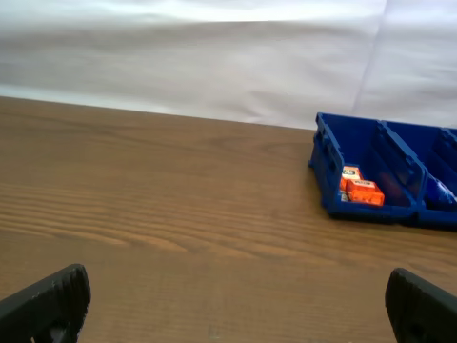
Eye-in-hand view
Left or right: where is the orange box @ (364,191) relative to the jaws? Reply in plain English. Right, no doubt.
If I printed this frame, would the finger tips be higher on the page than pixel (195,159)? No.
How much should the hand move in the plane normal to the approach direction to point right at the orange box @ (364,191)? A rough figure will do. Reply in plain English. The gripper should go 144 millimetres to the right and 113 millimetres down.
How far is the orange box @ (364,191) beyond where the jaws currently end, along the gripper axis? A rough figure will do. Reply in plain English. Roughly 261 millimetres.
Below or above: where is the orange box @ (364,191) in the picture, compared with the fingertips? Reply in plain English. The orange box @ (364,191) appears above the fingertips in the picture.
